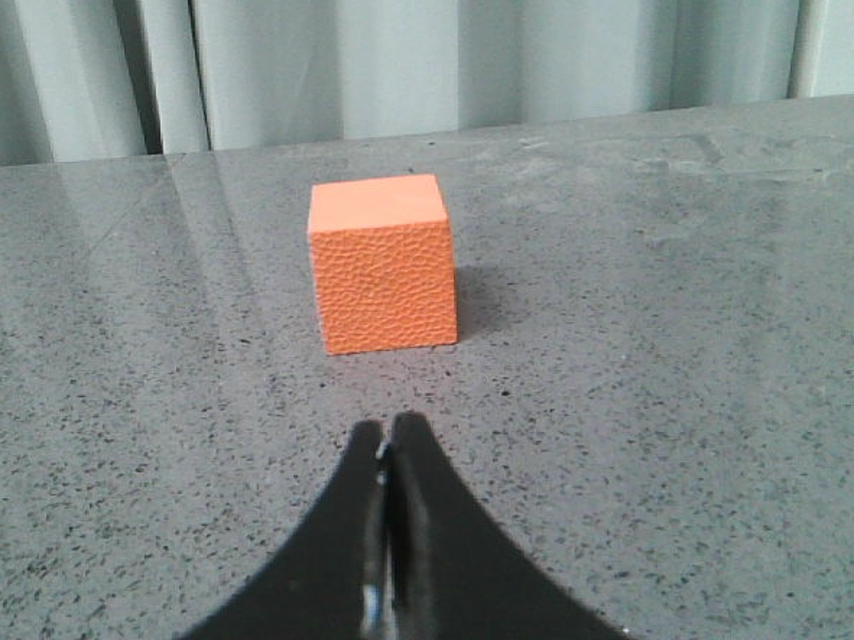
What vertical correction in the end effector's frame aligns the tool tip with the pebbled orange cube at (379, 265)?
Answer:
2.9 cm down
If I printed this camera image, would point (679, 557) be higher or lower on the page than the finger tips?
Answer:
Lower
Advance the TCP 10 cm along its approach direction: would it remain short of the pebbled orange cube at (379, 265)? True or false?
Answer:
True
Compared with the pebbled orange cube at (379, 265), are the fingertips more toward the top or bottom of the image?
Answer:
Bottom
